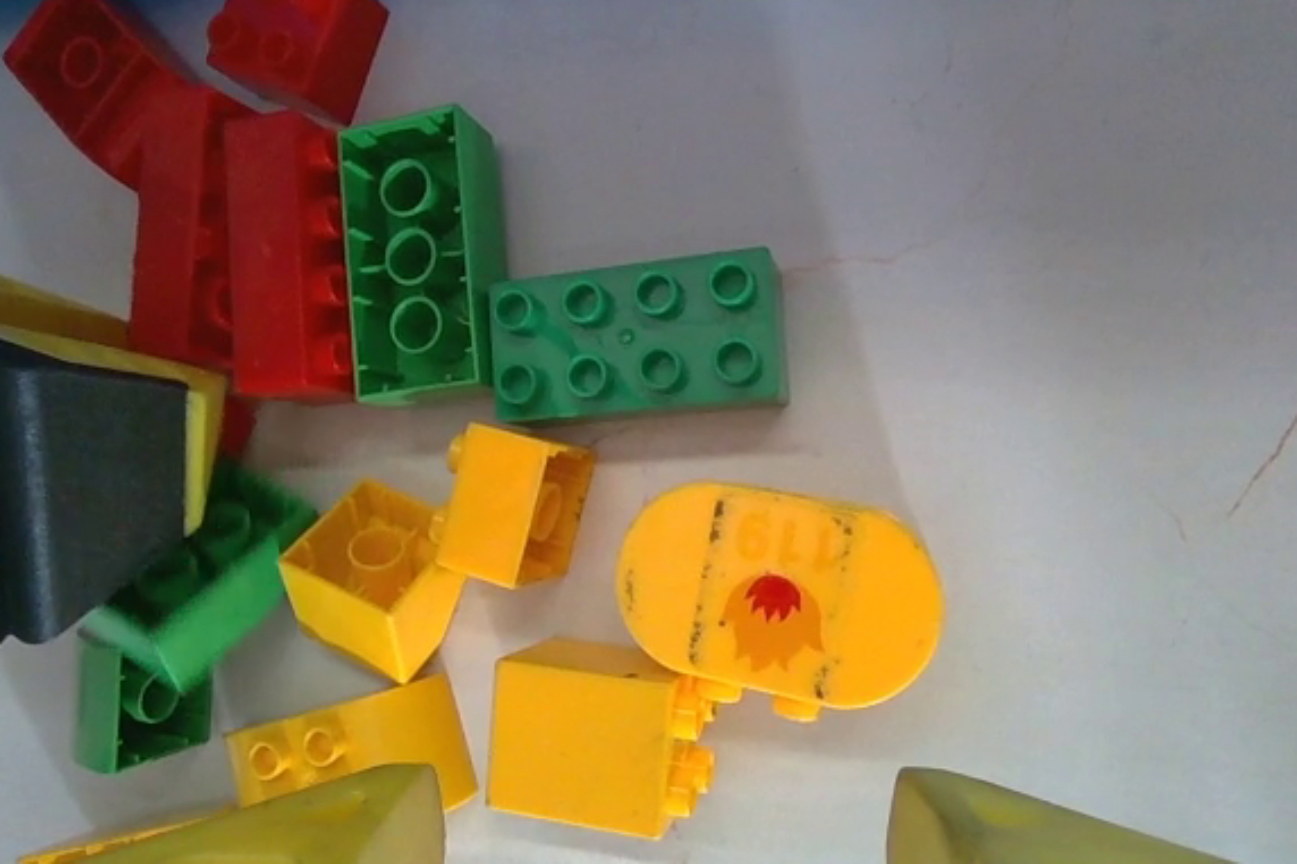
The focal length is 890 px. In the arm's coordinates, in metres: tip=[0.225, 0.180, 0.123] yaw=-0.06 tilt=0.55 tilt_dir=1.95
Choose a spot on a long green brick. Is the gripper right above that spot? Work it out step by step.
Long green brick: at (193, 604)
Spot straight below the gripper: (770, 680)
Offset right in the picture ~ -0.132 m
Offset up in the picture ~ 0.010 m
Picture right, in the arm's axes = (cos(yaw), sin(yaw)) = (cos(-0.06), sin(-0.06)) = (0.998, -0.060)
Picture up, in the arm's axes = (-sin(yaw), cos(yaw)) = (0.060, 0.998)
Move = offset right * picture right + offset up * picture up = -0.132 * (0.998, -0.060) + 0.010 * (0.060, 0.998) = (-0.131, 0.018) m
New position = tip + move = (0.225, 0.180) + (-0.131, 0.018) = (0.094, 0.198) m
Length of the move = sqrt((-0.131)**2 + 0.018**2) = 0.132 m
Lined up (within 0.02 m)? 0.132 >= 0.02, so no
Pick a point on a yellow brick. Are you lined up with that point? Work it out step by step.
Yellow brick: at (370, 593)
Spot straight below the gripper: (770, 680)
Offset right in the picture ~ -0.090 m
Offset up in the picture ~ 0.014 m
Picture right, in the arm's axes = (cos(yaw), sin(yaw)) = (cos(-0.06), sin(-0.06)) = (0.998, -0.060)
Picture up, in the arm's axes = (-sin(yaw), cos(yaw)) = (0.060, 0.998)
Move = offset right * picture right + offset up * picture up = -0.090 * (0.998, -0.060) + 0.014 * (0.060, 0.998) = (-0.089, 0.019) m
New position = tip + move = (0.225, 0.180) + (-0.089, 0.019) = (0.136, 0.199) m
Length of the move = sqrt((-0.089)**2 + 0.019**2) = 0.091 m
Lined up (within 0.02 m)? 0.091 >= 0.02, so no
